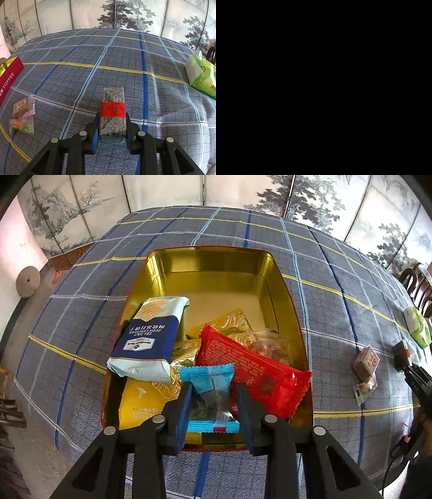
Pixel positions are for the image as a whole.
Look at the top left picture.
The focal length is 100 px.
Euclidean the sesame bar at pixel (x=113, y=111)–the checked tabletop at pixel (x=160, y=70): 0.169 meters
Euclidean the surface at (x=39, y=48)–the surface at (x=137, y=85): 0.444 meters
Euclidean the surface at (x=160, y=81)–the surface at (x=134, y=108): 0.089 meters
Euclidean the surface at (x=82, y=23)–the surface at (x=149, y=28): 0.695 meters
the checked tabletop at pixel (x=160, y=70) z-depth: 0.198 meters
the sesame bar at pixel (x=113, y=111) depth value: 0.095 meters
